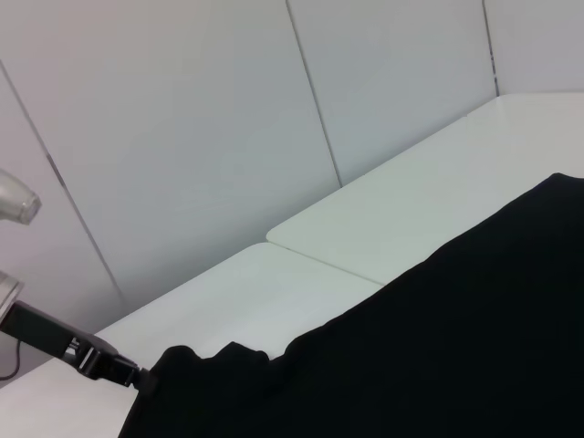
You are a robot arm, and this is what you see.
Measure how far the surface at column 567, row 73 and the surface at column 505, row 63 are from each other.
4.5 in.
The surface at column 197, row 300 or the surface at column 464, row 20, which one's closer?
The surface at column 197, row 300.
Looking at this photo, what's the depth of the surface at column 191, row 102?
30.1 in.
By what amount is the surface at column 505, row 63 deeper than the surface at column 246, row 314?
14.1 in.
